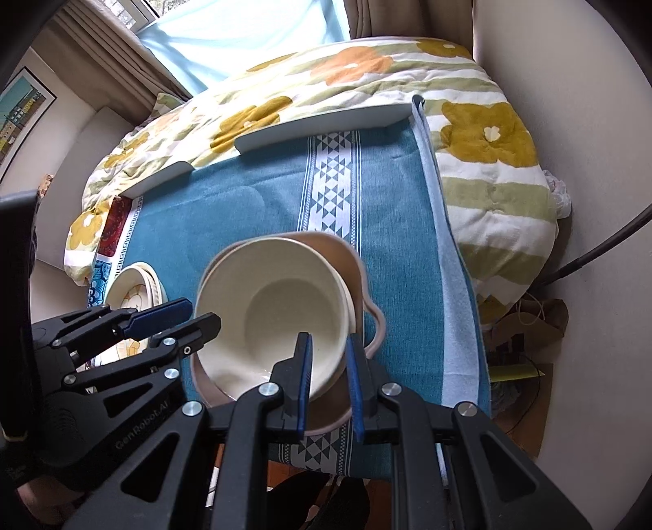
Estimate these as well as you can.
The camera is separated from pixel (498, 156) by 0.40 metres.
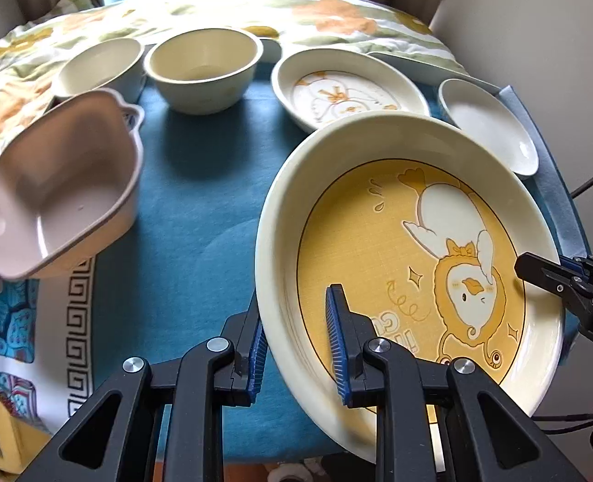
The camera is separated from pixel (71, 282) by 0.17 metres.
